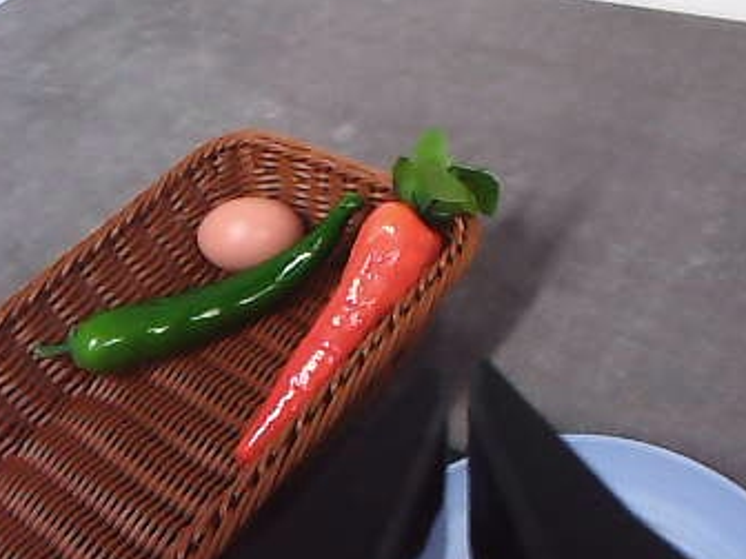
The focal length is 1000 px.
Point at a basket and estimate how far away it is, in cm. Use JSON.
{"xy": [18, 509], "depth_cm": 46.1}
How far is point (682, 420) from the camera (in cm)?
45.9
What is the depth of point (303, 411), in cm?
41.1
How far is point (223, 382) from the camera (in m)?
0.499
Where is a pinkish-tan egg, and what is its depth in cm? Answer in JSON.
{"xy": [245, 231], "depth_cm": 53.2}
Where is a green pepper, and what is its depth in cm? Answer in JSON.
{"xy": [121, 338], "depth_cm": 49.3}
